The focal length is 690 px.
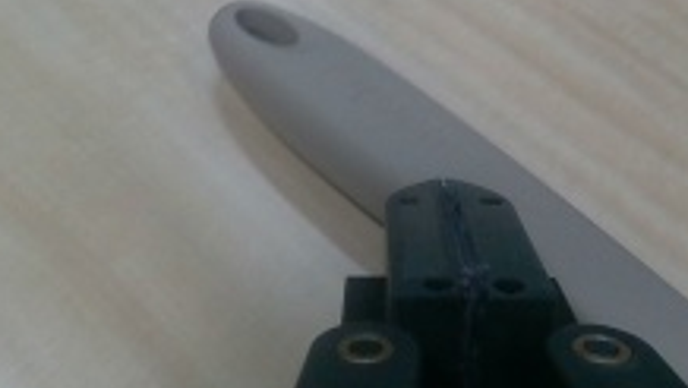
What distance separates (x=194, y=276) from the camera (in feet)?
0.386

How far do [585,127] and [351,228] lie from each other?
0.054 metres

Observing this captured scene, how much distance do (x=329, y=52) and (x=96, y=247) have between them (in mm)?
53

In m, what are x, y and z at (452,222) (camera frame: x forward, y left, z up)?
(0.091, -0.015, -0.004)

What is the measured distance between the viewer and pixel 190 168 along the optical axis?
0.421 feet

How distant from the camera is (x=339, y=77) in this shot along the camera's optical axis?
0.118 metres

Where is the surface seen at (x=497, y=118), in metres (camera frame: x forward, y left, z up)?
(0.138, -0.031, 0.015)

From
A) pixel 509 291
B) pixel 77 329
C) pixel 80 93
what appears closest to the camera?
pixel 509 291

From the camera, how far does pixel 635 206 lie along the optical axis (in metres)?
0.130

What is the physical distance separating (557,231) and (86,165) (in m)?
0.084

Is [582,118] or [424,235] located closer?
[424,235]

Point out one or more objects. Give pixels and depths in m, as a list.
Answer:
- skimmer spoon (386, 130): 0.108 m

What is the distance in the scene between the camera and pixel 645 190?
132 mm

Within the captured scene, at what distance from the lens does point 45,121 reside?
0.131 meters

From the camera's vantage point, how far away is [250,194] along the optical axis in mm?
126

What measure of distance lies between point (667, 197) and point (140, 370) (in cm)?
10.2

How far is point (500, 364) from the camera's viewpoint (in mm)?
77

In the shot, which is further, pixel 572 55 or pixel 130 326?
pixel 572 55
